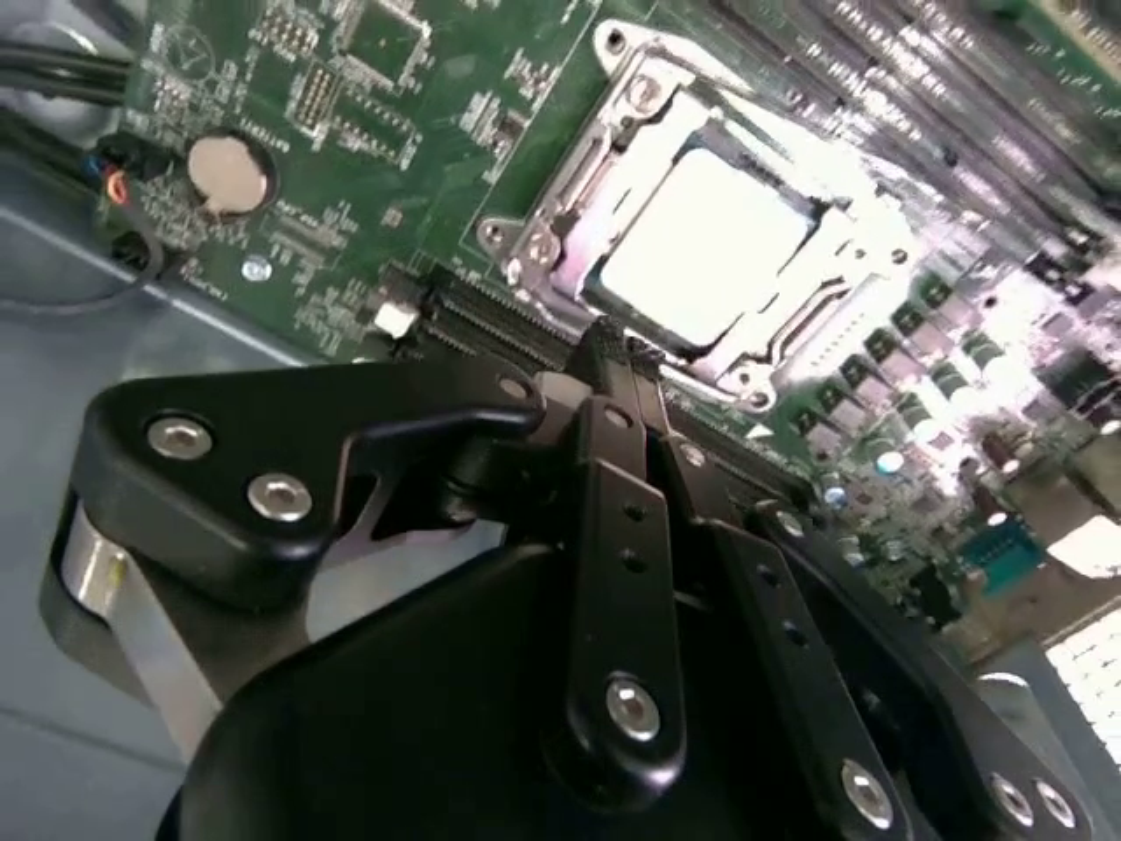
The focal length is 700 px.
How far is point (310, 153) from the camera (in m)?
0.18
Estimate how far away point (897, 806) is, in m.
0.07
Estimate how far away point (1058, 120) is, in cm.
16.4
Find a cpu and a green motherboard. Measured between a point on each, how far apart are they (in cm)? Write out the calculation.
Cpu: at (712, 246), depth ≈ 17.9 cm
Green motherboard: at (351, 107), depth ≈ 17.2 cm
Offset across the image ≈ 9.7 cm
Depth offset = 17.9 - 17.2 = 0.7 cm
Distance = √(offset across the image² + depth offset²) = √(9.7² + 0.7²) = 9.7 cm
